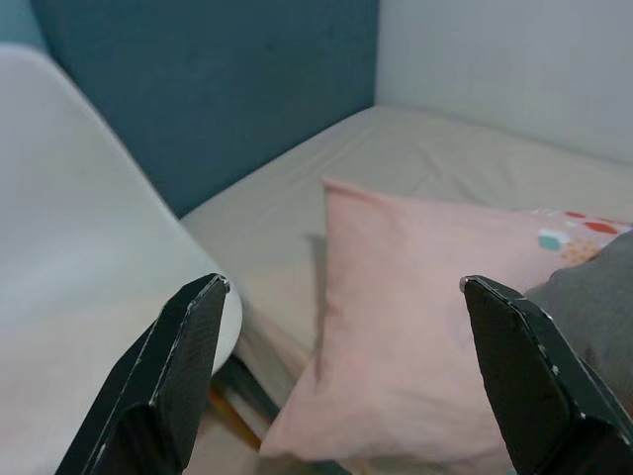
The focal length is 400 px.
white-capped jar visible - no
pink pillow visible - yes
